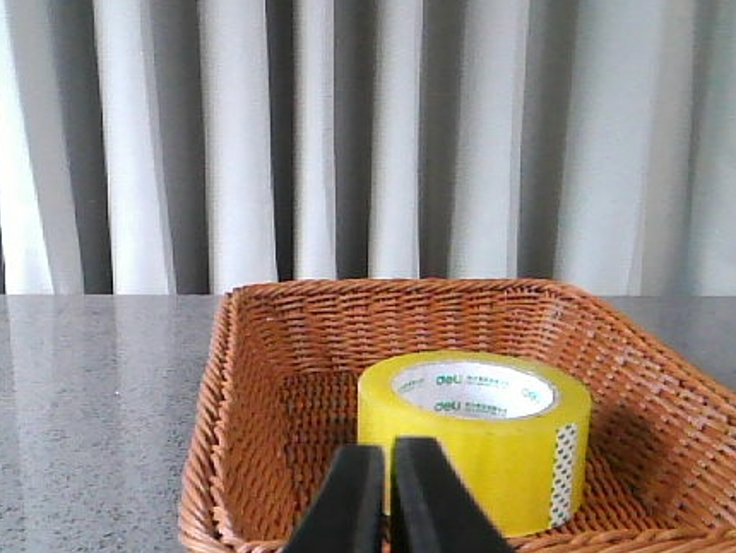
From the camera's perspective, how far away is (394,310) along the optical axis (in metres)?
0.541

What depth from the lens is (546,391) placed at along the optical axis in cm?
39.4

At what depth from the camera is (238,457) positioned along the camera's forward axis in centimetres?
32.9

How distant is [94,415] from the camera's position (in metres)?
0.489

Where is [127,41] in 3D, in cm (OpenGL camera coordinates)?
(-19.0, 18.5, -68.2)

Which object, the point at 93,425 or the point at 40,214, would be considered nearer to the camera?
the point at 93,425

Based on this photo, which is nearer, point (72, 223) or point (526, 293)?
point (526, 293)

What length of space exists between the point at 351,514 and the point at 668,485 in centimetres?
32.4

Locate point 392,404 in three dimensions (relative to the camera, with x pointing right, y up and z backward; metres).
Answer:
(0.011, -0.056, -0.365)

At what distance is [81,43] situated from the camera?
71.1 cm

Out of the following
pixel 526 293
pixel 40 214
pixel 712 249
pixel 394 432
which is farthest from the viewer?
pixel 712 249

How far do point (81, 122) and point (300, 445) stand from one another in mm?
416

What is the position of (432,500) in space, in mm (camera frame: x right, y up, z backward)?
(7, -24, -91)

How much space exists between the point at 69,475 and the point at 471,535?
377mm

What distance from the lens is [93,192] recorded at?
2.427 feet

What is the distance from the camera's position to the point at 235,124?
2.307 feet

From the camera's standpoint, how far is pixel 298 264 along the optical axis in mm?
740

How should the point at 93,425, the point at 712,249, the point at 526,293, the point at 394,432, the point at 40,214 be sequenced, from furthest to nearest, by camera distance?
the point at 712,249 → the point at 40,214 → the point at 526,293 → the point at 93,425 → the point at 394,432

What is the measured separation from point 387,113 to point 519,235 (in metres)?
0.160

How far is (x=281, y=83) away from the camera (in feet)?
2.362

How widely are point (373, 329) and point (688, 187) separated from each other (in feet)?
1.235

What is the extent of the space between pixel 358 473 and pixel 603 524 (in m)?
0.297
